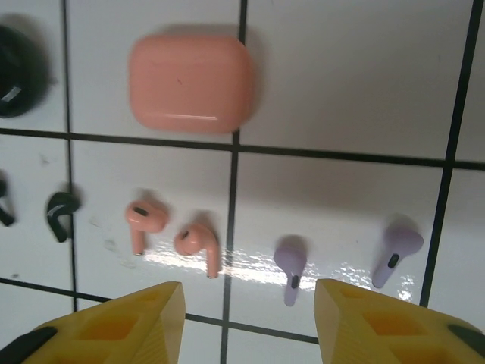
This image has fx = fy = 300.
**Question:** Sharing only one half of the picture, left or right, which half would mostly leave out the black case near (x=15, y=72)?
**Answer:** right

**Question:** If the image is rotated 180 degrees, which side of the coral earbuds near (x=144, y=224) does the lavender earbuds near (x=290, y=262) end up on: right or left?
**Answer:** left

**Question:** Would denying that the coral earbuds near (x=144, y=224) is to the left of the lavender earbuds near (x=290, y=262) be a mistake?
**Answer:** yes

